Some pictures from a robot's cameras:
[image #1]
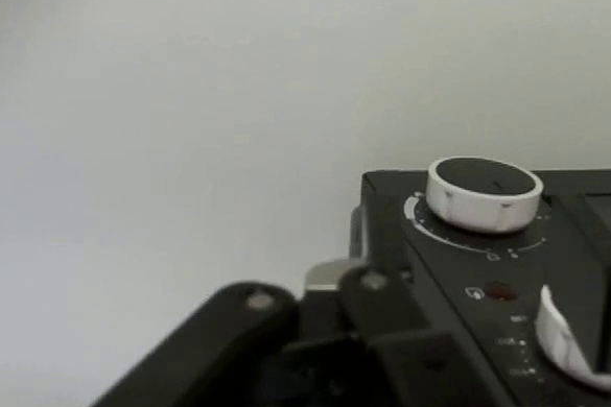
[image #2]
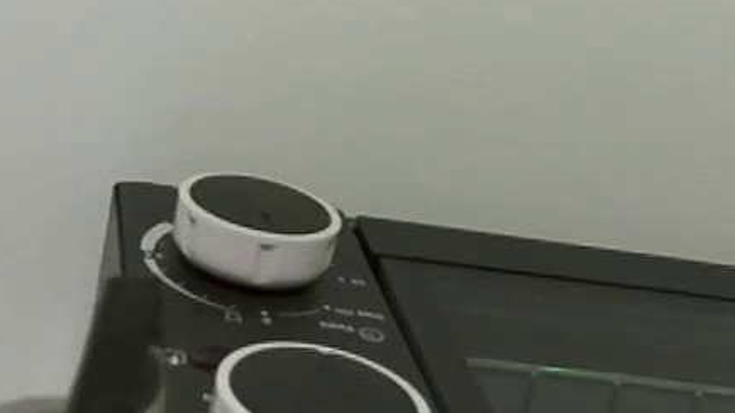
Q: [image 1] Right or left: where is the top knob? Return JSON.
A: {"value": "right"}
